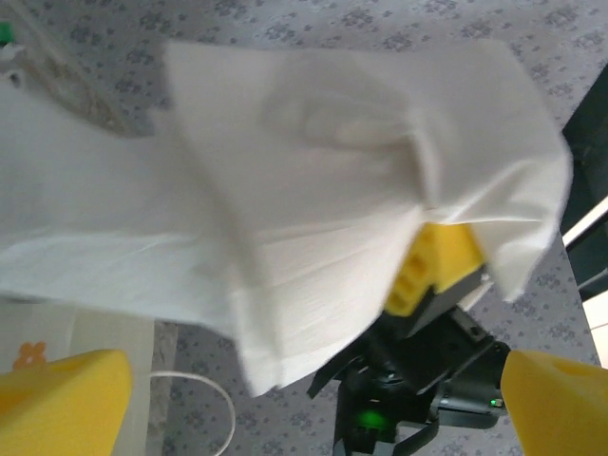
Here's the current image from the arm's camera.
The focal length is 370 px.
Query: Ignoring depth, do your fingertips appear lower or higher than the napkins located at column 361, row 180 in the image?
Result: lower
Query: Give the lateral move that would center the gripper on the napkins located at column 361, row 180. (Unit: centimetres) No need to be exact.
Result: right: 2 cm
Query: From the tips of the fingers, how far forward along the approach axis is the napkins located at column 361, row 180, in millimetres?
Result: 82 mm
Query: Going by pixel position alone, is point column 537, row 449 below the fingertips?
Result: yes
